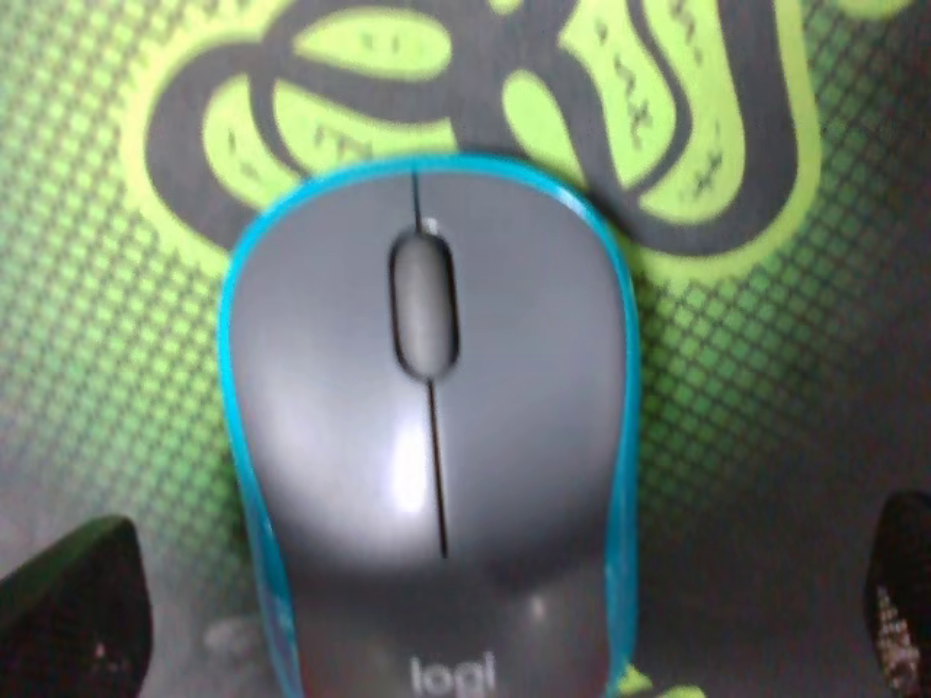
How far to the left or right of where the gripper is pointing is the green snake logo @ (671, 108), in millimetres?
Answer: About 26 mm to the right.
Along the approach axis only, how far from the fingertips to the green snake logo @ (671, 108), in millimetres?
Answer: 33 mm more.
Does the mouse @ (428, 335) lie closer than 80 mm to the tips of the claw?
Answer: Yes.
